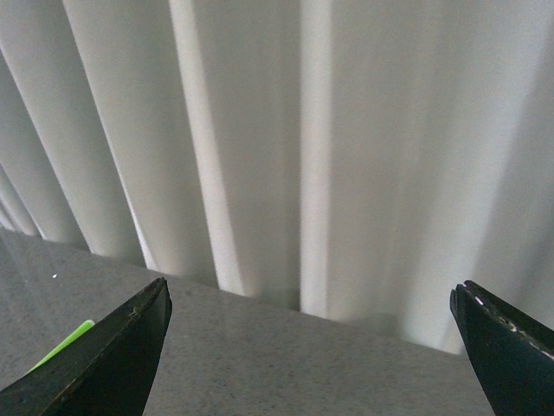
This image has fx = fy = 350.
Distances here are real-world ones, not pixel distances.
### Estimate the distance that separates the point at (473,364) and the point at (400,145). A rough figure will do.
331 millimetres

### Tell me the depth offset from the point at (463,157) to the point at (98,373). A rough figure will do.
-268 millimetres

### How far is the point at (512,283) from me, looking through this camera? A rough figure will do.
412 millimetres

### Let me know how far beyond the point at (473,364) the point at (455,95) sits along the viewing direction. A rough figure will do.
241 millimetres

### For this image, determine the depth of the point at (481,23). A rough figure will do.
286 millimetres

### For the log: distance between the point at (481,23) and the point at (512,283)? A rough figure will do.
297 millimetres

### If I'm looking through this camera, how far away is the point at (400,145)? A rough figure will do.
388 millimetres

